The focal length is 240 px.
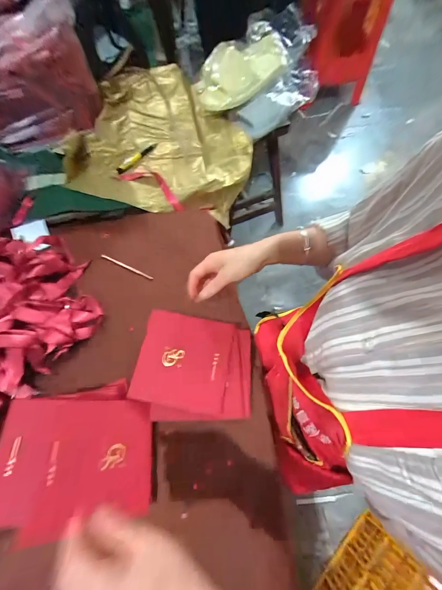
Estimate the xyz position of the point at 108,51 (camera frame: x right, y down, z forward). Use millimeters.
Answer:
(-337, -719, 746)

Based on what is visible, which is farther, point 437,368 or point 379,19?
point 379,19

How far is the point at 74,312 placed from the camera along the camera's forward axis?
0.397 meters

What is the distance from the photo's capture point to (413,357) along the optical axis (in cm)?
17.4

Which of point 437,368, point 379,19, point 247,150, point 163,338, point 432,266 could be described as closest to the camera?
point 437,368

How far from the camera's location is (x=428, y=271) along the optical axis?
7.26 inches

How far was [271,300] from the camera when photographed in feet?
3.351

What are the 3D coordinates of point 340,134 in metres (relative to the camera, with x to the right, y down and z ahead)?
(0.710, -0.949, 1.498)

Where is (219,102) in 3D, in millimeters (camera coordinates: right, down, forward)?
(-5, -505, 660)

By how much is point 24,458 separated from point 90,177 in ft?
1.803

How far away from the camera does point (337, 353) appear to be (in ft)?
0.760

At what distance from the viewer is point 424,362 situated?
0.549 feet

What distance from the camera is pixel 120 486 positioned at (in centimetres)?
29.8

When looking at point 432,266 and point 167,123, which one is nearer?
point 432,266

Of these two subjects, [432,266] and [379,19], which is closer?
[432,266]

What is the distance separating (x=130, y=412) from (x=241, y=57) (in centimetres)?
85.7

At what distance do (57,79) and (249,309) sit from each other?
0.854 m

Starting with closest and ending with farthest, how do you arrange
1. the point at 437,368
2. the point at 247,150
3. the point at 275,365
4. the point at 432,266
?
the point at 437,368
the point at 432,266
the point at 275,365
the point at 247,150

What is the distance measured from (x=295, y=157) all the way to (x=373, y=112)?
2.199 ft

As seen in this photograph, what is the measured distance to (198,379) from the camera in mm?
386

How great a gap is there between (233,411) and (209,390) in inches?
2.00

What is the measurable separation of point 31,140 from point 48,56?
18.0cm

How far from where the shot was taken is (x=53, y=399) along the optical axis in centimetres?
33.5
